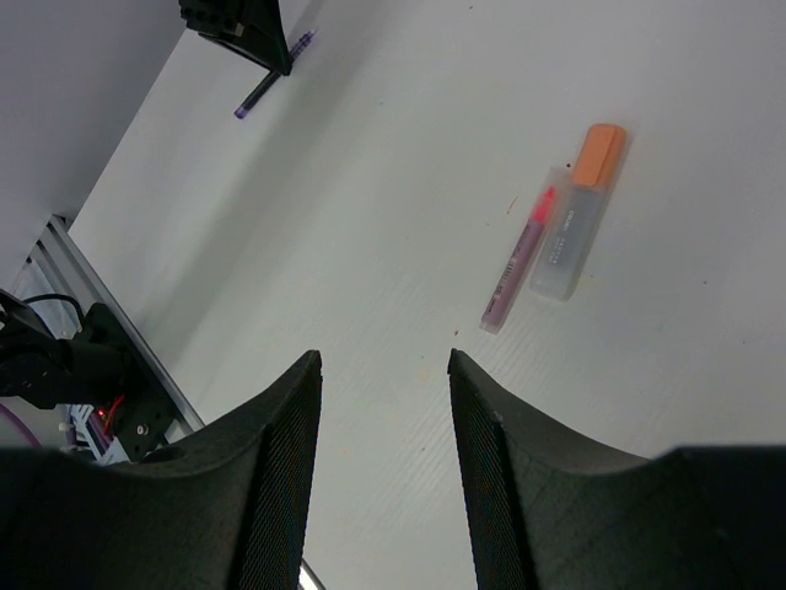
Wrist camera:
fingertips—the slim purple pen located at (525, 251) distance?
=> 19.8cm
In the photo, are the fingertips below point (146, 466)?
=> no
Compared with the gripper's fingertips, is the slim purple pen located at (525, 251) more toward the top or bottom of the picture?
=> top
